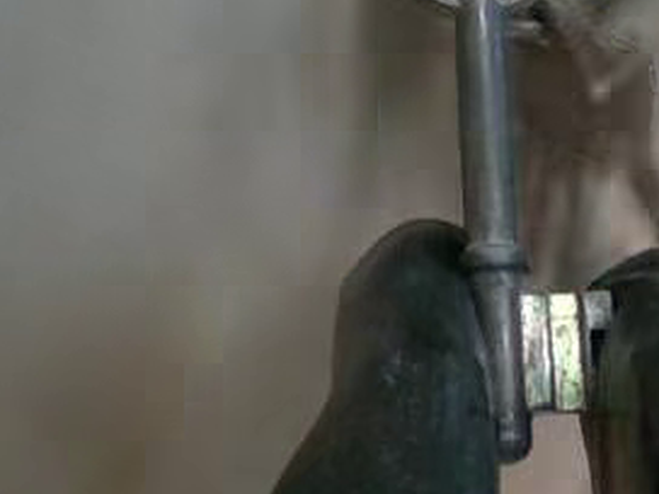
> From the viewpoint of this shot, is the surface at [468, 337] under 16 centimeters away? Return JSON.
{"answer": true}
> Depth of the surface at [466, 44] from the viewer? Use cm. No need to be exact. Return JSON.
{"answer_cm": 10}
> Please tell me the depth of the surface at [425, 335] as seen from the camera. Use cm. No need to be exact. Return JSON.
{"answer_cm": 8}
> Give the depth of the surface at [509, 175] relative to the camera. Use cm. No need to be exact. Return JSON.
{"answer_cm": 10}
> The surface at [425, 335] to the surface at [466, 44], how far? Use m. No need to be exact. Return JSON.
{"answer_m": 0.04}
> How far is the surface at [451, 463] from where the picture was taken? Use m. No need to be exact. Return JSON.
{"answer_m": 0.06}
